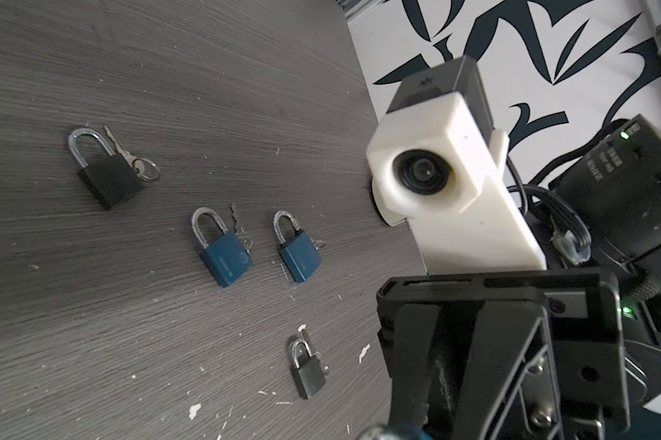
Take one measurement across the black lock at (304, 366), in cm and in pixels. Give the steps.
Actual span: about 5.4 cm
Edge pixels: (289, 342), (319, 389)
Span in the image = sqrt((319 - 289)^2 + (389 - 342)^2) = 56 px
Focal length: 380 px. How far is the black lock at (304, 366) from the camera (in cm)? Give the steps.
Distance from the camera = focal length * actual span / span in the image = 380 * 5.4 / 56 = 36.6 cm
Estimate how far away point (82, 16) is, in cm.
28.8
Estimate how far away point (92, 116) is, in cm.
27.3
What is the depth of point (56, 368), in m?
0.22
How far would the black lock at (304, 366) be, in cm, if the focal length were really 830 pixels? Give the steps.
Distance from the camera = focal length * actual span / span in the image = 830 * 5.4 / 56 = 80.0 cm
